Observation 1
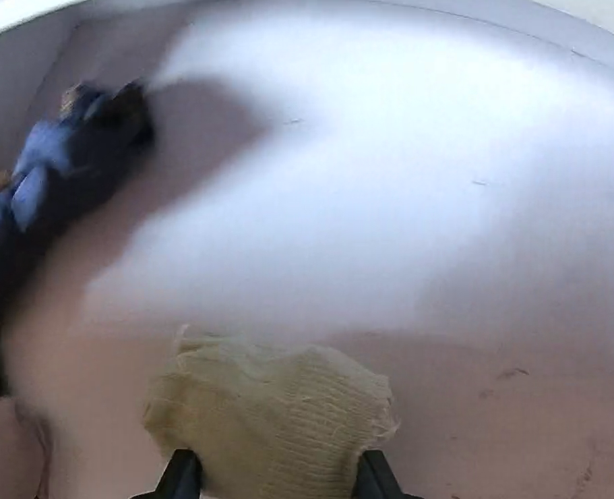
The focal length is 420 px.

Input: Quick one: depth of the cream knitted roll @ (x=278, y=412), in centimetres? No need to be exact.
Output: 11
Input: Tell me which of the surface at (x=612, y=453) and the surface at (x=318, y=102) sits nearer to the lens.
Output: surface at (x=612, y=453)
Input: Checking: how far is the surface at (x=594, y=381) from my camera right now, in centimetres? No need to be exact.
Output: 15
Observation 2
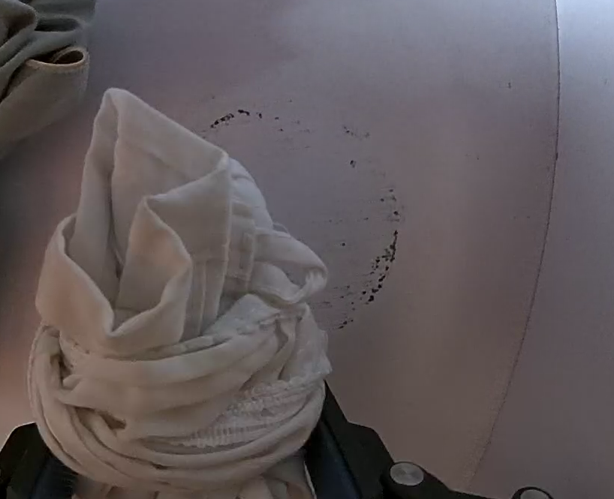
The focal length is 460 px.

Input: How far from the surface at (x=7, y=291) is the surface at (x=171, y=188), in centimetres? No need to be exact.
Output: 10
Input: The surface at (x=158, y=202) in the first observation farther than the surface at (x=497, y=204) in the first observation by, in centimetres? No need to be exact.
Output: 3
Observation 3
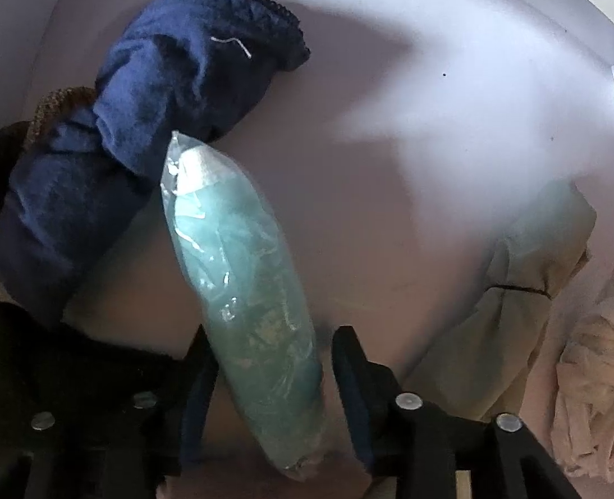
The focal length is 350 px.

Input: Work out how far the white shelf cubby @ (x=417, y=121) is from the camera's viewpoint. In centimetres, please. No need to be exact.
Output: 15
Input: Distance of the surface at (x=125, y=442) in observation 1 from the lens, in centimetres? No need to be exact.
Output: 18
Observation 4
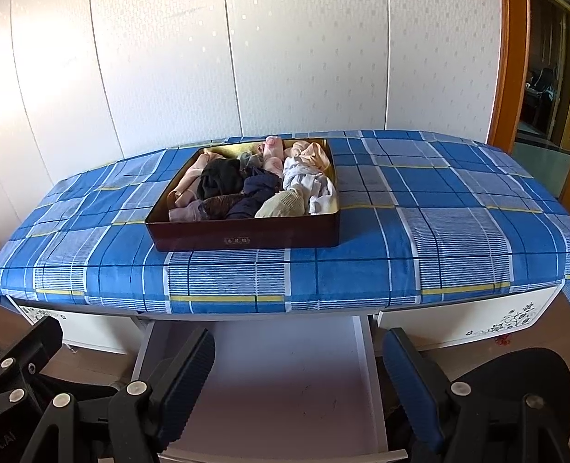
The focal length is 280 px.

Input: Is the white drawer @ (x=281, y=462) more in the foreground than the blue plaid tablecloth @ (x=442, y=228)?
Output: yes
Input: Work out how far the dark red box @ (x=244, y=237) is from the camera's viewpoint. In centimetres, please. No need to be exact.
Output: 37
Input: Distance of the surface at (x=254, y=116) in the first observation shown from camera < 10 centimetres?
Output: no
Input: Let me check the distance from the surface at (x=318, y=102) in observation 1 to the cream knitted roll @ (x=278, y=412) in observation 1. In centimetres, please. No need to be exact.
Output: 17
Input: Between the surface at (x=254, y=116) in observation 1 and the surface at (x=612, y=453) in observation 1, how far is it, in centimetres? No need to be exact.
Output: 25
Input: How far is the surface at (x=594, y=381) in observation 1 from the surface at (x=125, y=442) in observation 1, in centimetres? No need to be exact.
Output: 23
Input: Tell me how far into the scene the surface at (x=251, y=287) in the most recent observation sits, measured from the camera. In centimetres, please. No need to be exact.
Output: 36
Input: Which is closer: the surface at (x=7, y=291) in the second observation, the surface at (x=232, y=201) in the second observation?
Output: surface at (x=232, y=201) in the second observation
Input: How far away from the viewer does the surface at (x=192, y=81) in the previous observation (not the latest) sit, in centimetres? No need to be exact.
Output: 10
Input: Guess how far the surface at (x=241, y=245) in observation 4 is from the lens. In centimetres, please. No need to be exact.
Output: 38
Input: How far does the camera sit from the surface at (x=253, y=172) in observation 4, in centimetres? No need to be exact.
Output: 45
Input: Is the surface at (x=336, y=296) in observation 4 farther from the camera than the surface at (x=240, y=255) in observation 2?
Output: yes
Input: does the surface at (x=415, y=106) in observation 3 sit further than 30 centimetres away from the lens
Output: no
